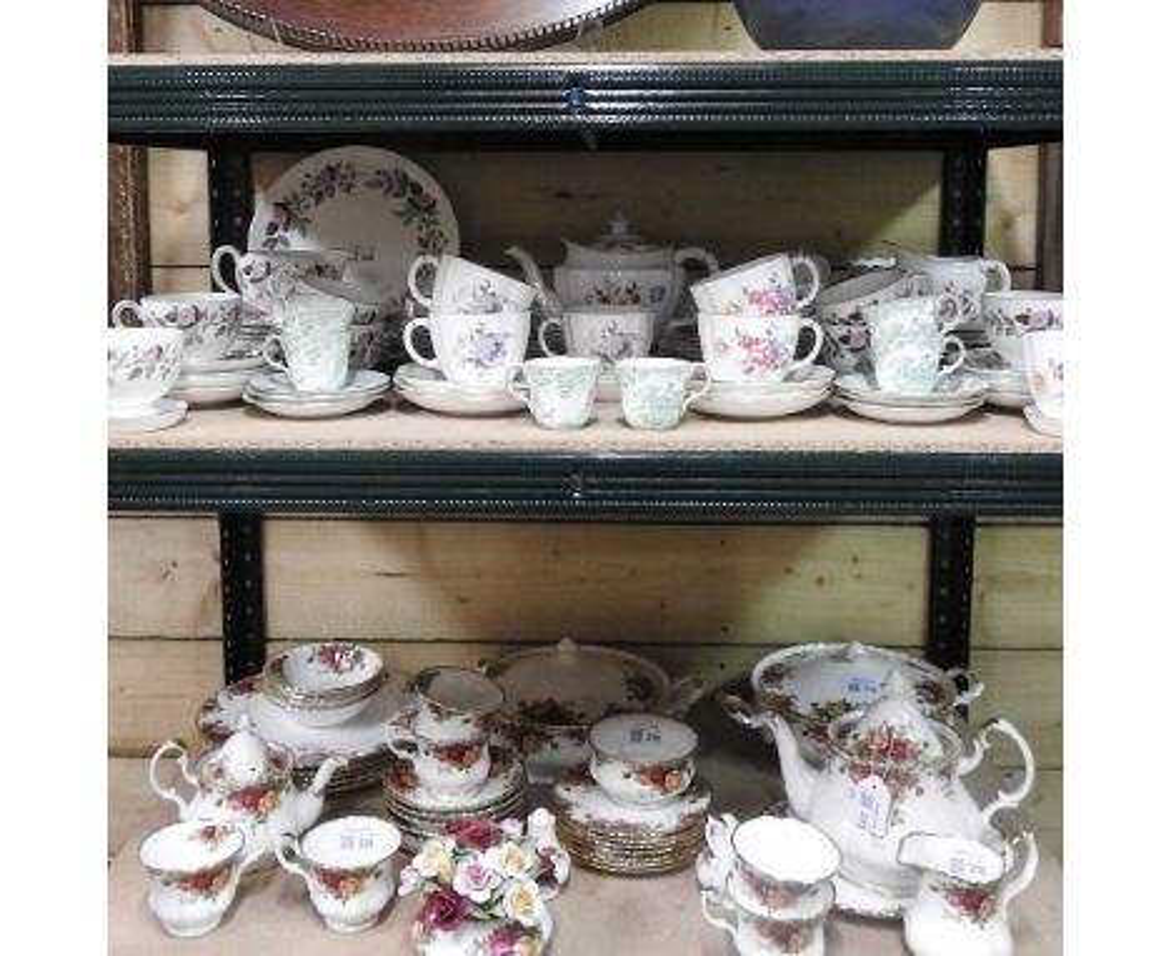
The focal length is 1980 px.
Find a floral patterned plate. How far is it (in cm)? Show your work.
Position in the image: (359, 216)
Edges: (261, 198), (459, 231)
Size in the image = sqrt((459 - 261)^2 + (231 - 198)^2) = 201 px
Actual size: about 21.4 cm
Depth = focal length * actual size / size in the image = 1980 * 21.4 / 201 = 210.8 cm
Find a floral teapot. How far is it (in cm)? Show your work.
Position in the image: (887, 782)
Edges: (729, 711), (1017, 804)
Size in the image = sqrt((1017 - 729)^2 + (804 - 711)^2) = 303 px
Actual size: about 27.8 cm
Depth = focal length * actual size / size in the image = 1980 * 27.8 / 303 = 181.7 cm
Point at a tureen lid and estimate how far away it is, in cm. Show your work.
Position in the image: (576, 684)
Edges: (499, 684), (669, 681)
Size in the image = sqrt((669 - 499)^2 + (684 - 681)^2) = 170 px
Actual size: about 18.1 cm
Depth = focal length * actual size / size in the image = 1980 * 18.1 / 170 = 210.8 cm
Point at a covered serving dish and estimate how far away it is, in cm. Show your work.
Position in the image: (849, 686)
Edges: (754, 689), (979, 681)
Size in the image = sqrt((979 - 754)^2 + (689 - 681)^2) = 225 px
Actual size: about 23.3 cm
Depth = focal length * actual size / size in the image = 1980 * 23.3 / 225 = 205.0 cm
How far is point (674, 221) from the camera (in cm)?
213.9
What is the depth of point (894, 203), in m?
2.135
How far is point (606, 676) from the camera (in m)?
2.114
